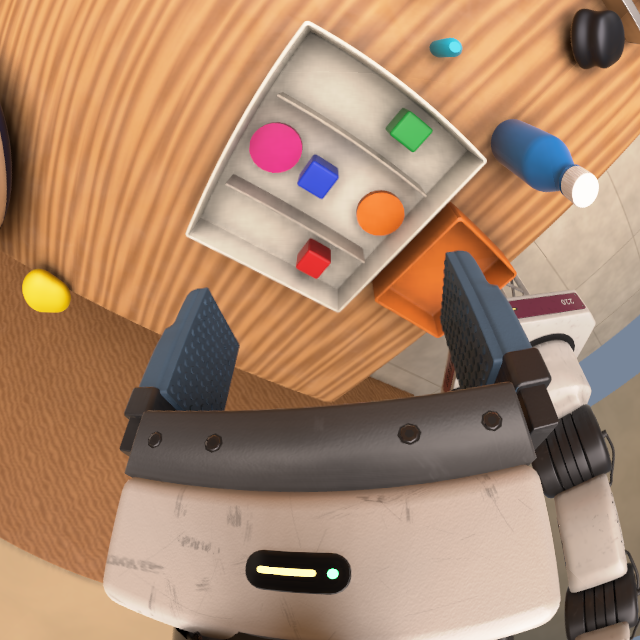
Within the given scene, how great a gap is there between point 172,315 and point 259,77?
356mm

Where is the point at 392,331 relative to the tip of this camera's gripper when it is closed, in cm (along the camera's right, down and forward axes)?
(10.5, 2.4, 33.5)

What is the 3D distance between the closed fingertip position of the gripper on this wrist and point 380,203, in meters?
0.222

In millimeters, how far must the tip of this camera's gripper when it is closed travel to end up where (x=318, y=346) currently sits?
366

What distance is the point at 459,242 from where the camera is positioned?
1.141 feet

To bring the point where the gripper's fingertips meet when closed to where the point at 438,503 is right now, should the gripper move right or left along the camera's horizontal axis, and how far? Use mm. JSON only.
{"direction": "right", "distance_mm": 17}

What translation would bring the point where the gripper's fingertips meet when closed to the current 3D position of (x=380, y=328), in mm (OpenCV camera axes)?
(86, 19, 331)

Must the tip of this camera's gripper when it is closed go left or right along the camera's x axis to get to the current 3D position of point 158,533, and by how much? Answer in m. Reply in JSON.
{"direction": "left", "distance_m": 0.038}

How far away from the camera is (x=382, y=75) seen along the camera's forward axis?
21.2 centimetres

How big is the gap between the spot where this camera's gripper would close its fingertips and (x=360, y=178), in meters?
0.222

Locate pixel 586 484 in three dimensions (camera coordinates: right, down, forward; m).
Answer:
(0.486, 0.300, 0.375)

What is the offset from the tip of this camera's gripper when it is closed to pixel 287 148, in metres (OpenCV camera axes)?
(-0.035, -0.158, 0.141)

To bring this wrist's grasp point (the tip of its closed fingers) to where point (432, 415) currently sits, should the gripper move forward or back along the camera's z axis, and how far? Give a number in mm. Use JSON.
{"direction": "back", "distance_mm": 70}

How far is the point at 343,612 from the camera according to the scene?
0.119 ft

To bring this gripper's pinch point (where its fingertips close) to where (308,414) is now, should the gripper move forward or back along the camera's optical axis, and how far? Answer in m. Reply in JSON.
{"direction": "back", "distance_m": 0.064}

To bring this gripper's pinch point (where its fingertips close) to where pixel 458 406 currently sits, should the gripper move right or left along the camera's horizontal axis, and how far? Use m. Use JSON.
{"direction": "right", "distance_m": 0.025}

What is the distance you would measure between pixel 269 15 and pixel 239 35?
0.033m

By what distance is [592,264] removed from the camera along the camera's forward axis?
117.9 centimetres

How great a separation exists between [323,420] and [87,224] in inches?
17.38

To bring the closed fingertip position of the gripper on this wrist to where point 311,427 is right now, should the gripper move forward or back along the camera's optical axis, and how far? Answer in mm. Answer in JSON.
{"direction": "back", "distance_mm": 66}
